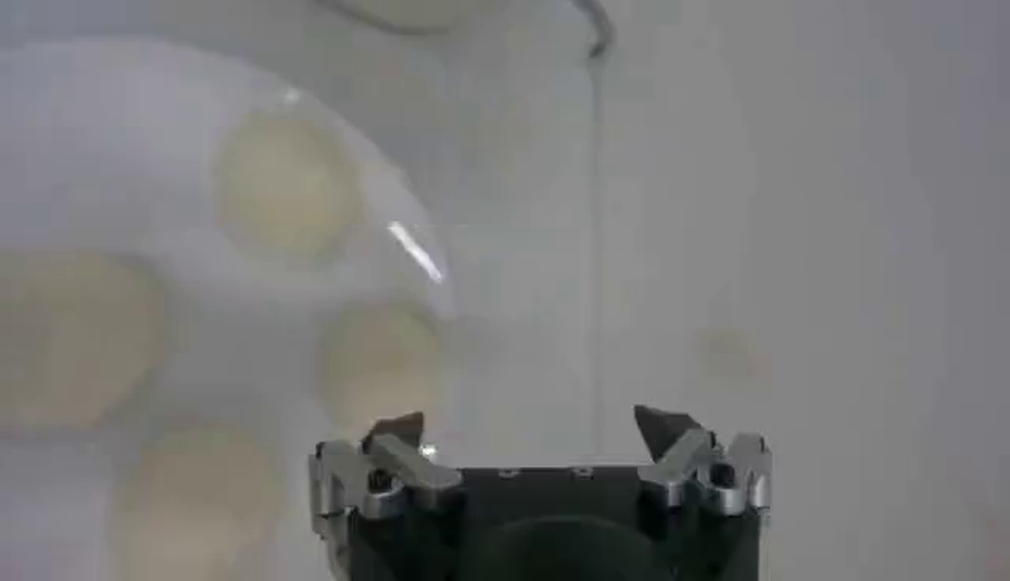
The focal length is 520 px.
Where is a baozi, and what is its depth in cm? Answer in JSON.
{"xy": [387, 356], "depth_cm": 35.7}
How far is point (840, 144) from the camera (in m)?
0.407
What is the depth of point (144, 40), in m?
0.282
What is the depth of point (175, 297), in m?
0.275
